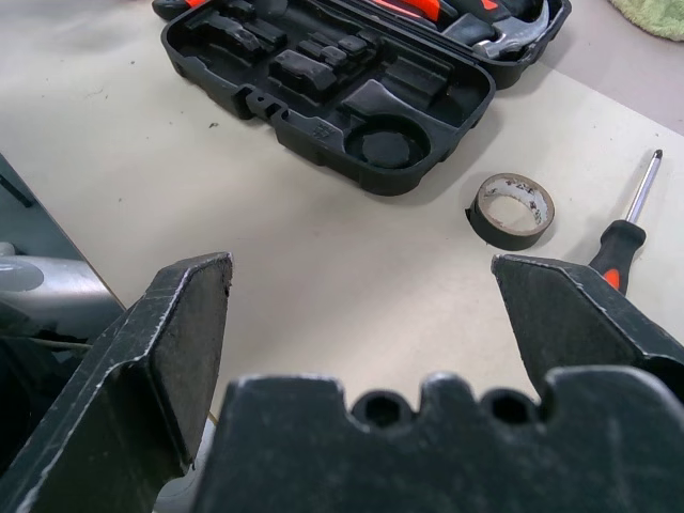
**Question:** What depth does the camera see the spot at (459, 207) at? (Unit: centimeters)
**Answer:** 27.8 cm

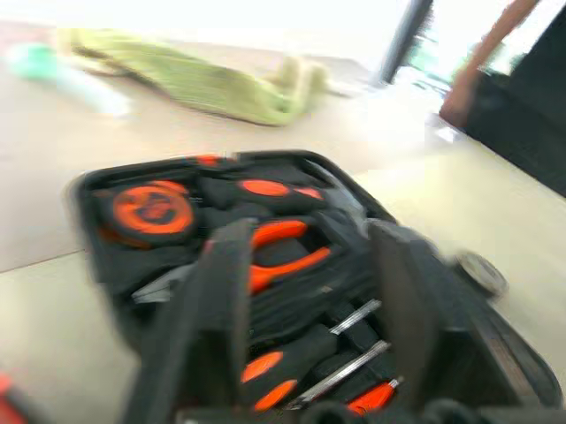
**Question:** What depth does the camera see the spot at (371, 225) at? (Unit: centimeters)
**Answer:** 10.7 cm

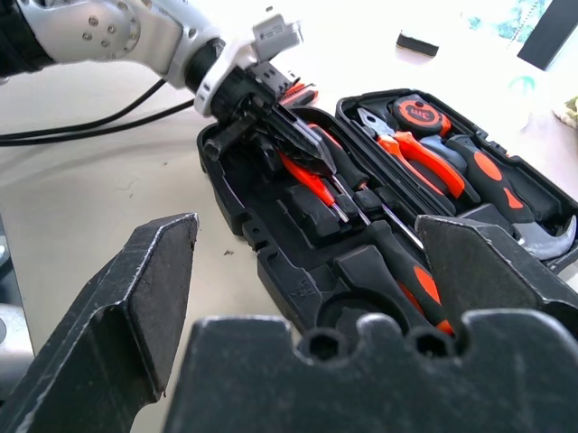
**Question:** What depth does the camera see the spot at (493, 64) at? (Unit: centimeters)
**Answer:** 55.6 cm

